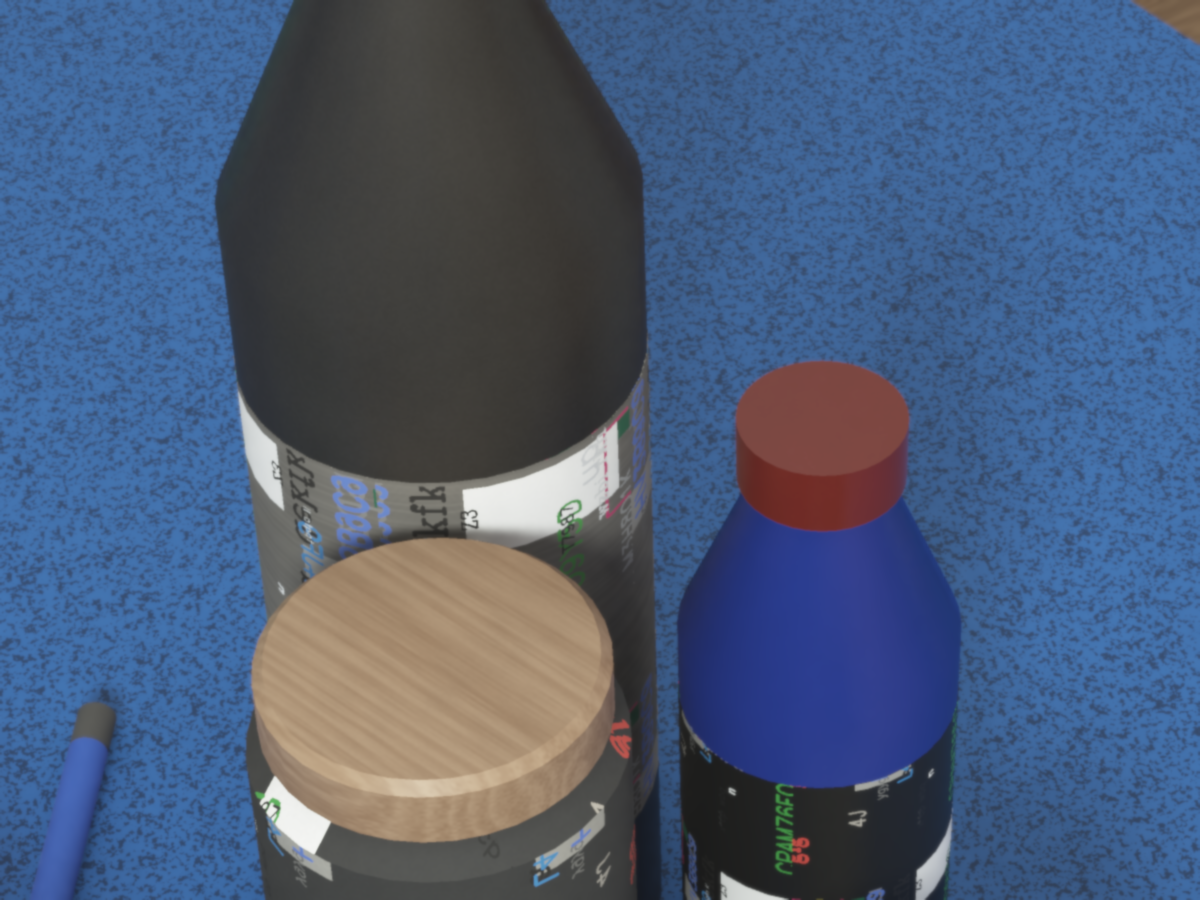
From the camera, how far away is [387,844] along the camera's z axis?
0.61 metres

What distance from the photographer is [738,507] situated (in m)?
0.64

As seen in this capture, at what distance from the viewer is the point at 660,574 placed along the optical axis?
835 mm

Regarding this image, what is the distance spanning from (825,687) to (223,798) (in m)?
0.20

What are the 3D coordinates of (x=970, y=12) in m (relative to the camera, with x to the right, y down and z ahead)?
(0.102, -0.120, 0.996)

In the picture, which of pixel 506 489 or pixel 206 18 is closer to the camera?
pixel 506 489

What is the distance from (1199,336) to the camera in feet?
2.93

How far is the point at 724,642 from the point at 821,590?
2.3cm

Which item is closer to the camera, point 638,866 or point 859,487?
point 859,487

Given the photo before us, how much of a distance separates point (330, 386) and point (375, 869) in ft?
0.28

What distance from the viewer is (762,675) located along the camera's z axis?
0.64m

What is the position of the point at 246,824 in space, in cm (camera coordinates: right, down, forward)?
(-7.6, 8.1, 78.2)

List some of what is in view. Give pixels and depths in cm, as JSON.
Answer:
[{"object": "jar", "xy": [440, 733], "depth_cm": 60.3}]

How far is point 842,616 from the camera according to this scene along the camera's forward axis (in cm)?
63.5

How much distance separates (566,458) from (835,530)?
0.05 meters

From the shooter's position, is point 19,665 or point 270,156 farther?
point 19,665

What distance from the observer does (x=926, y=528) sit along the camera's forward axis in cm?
84.4

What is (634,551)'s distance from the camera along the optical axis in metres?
0.68
